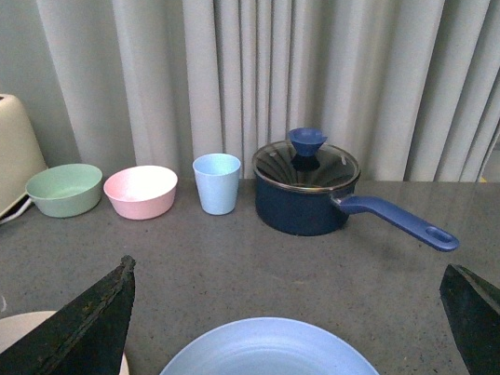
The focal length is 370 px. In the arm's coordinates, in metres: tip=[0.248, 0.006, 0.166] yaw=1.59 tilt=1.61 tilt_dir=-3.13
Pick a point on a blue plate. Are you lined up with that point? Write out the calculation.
Blue plate: at (268, 368)
Where the gripper would land if lowered straight down: below the picture
Gap right in the picture ≈ -0.001 m
Gap up in the picture ≈ 0.164 m
Picture right, in the arm's axes = (cos(yaw), sin(yaw)) = (cos(1.59), sin(1.59)) = (-0.019, 1.000)
Picture up, in the arm's axes = (-sin(yaw), cos(yaw)) = (-1.000, -0.019)
Move = gap right × picture right + gap up × picture up = -0.001 × (-0.019, 1.000) + 0.164 × (-1.000, -0.019) = (-0.164, -0.004) m
Target = tip + move = (0.248, 0.006) + (-0.164, -0.004) = (0.084, 0.002) m
Length of the move = √((-0.164)² + (-0.004)²) = 0.164 m
Lined up (within 0.02 m)? 0.164 ≥ 0.02, so no
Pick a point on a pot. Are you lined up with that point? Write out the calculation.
Pot: at (305, 188)
Where the gripper would land if lowered straight down: below the picture
Gap right in the picture ≈ 0.059 m
Gap up in the picture ≈ 0.384 m
Picture right, in the arm's axes = (cos(yaw), sin(yaw)) = (cos(1.59), sin(1.59)) = (-0.019, 1.000)
Picture up, in the arm's axes = (-sin(yaw), cos(yaw)) = (-1.000, -0.019)
Move = gap right × picture right + gap up × picture up = 0.059 × (-0.019, 1.000) + 0.384 × (-1.000, -0.019) = (-0.385, 0.052) m
Target = tip + move = (0.248, 0.006) + (-0.385, 0.052) = (-0.137, 0.058) m
Length of the move = √((-0.385)² + 0.052²) = 0.388 m
Lined up (within 0.02 m)? 0.388 ≥ 0.02, so no
